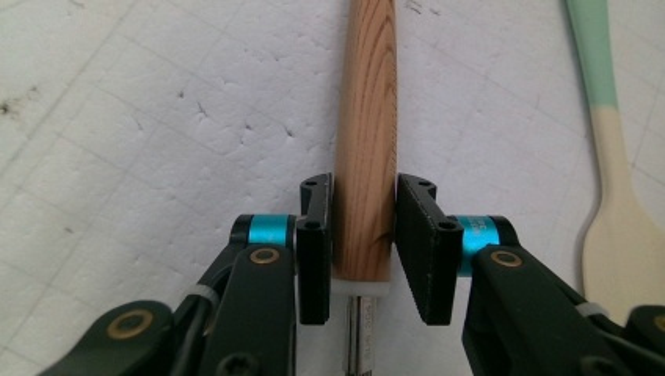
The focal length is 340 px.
A string stretched from the wooden-handled utensil at (x=366, y=132) to the spot at (x=121, y=71) would measure 8.9cm.
A string stretched from the spot at (x=588, y=318) to the spot at (x=425, y=58) would measure 10.6cm.
A string stretched from the spot at (x=342, y=138) to the spot at (x=94, y=270) would measure 8.7cm.
A string stretched from the spot at (x=598, y=99) to the spot at (x=217, y=112) would measure 15.0cm.
